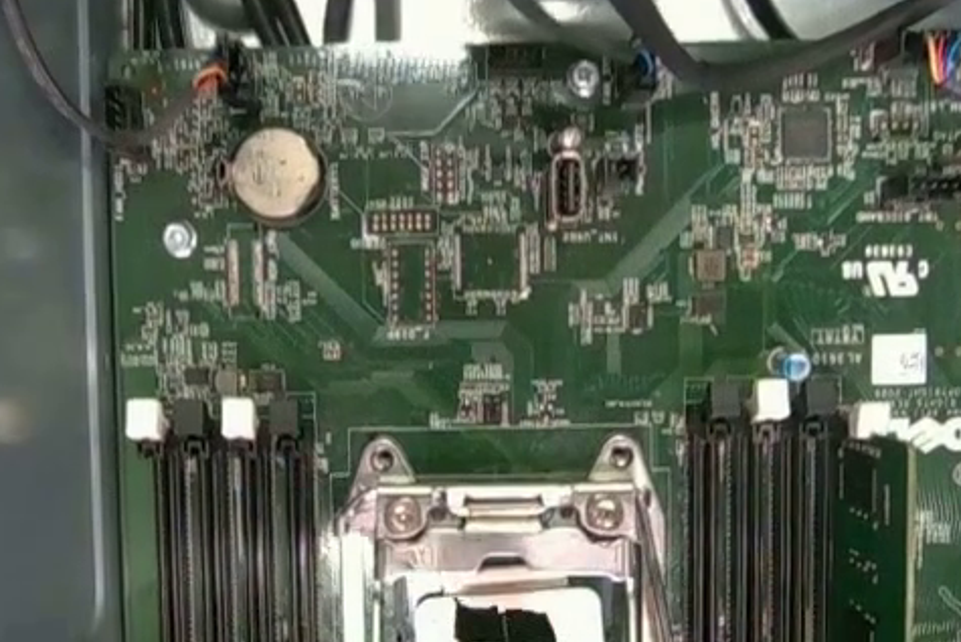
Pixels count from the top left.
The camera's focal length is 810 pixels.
1. Determine whether the white label at (899, 355) is wider than 3 cm.
No.
2. Where along the depth axis is the white label at (899, 355), counting from the camera? I need it in cm.
19.1 cm.
3. camera to the motherboard distance pls
I need it in cm.
19.0 cm.
